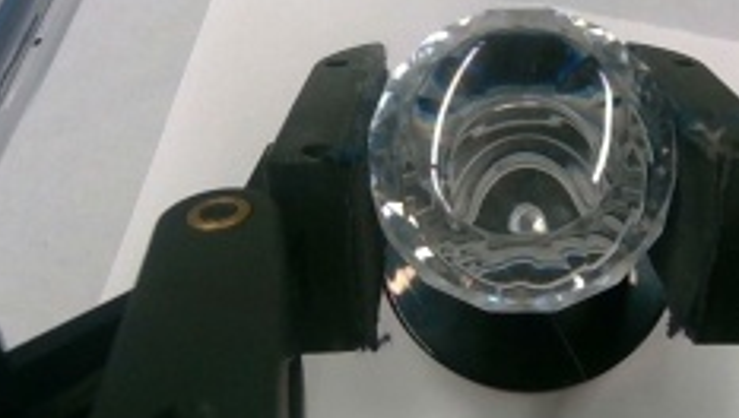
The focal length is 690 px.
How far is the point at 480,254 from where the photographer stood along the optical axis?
86 millimetres

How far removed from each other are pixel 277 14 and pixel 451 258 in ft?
0.31

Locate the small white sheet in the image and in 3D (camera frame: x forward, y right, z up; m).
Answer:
(274, 87), at (0.153, -0.020, 0.027)

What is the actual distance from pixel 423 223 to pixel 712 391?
0.07 m

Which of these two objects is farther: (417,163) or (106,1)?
(106,1)

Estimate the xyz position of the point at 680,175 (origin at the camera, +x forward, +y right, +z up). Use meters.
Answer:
(0.084, 0.040, 0.004)

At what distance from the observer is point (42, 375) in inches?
2.94

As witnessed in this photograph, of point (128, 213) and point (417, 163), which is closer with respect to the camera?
point (417, 163)

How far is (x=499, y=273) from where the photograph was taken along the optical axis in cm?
8.4

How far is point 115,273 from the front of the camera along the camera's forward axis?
0.15 meters

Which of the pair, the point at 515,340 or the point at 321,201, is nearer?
the point at 321,201

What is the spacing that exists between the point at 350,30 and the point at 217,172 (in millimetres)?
42

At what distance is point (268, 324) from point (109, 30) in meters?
0.12

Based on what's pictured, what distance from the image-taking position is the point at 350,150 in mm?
83

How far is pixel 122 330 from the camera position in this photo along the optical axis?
0.07m

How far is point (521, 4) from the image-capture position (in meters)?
0.15

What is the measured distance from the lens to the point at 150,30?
0.535 feet

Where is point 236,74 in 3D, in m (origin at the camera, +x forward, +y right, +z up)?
(0.156, -0.029, 0.030)
